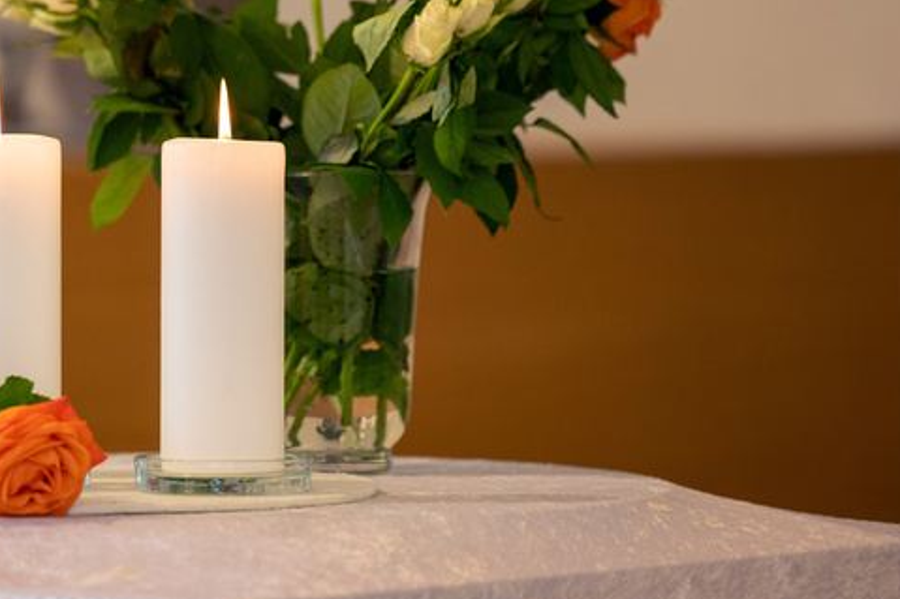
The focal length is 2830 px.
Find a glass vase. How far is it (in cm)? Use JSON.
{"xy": [348, 320], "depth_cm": 162.2}
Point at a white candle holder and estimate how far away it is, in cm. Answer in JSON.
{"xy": [224, 477], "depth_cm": 151.7}
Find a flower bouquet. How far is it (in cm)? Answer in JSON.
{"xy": [348, 77], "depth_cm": 158.8}
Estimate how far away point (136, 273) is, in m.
2.22
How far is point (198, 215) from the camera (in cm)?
149.0
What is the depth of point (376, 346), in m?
1.64
